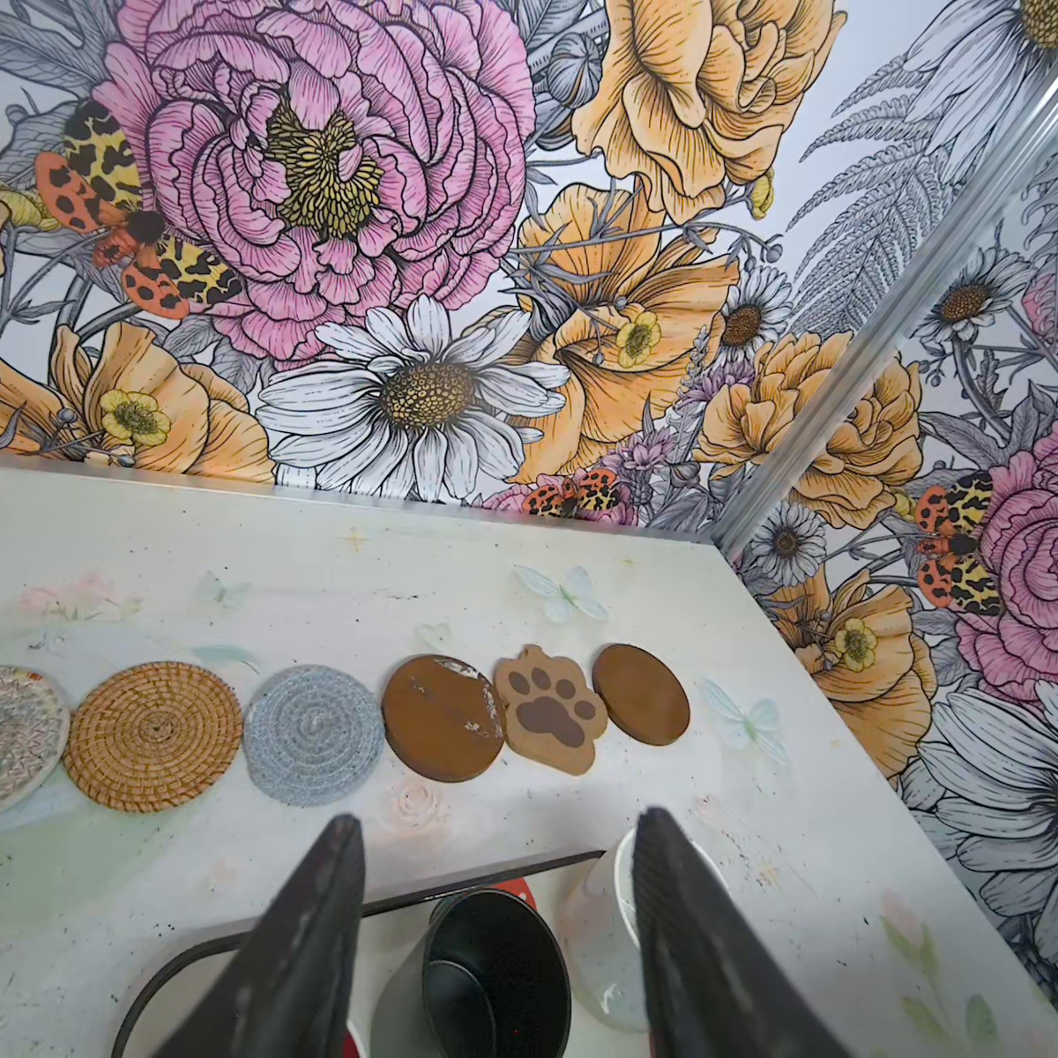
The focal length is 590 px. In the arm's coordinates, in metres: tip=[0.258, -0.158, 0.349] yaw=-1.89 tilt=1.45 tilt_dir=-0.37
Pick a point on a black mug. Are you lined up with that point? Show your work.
Black mug: pixel (494, 971)
Going straight down, the gripper lands: below the image
Error right in the image ≈ 0.120 m
Error up in the image ≈ 0.100 m
Image right, in the arm's axes = (cos(yaw), sin(yaw)) = (cos(-1.89), sin(-1.89)) = (-0.314, -0.949)
Image up, in the arm's axes = (-sin(yaw), cos(yaw)) = (0.949, -0.314)
Move = error right * image right + error up * image up = 0.120 * (-0.314, -0.949) + 0.100 * (0.949, -0.314) = (0.057, -0.145) m
Target = tip + move = (0.258, -0.158) + (0.057, -0.145) = (0.315, -0.303) m
Distance to move = sqrt(0.057^2 + (-0.145)^2) = 0.156 m
Lined up (within 0.02 m)? 0.156 >= 0.02, so no
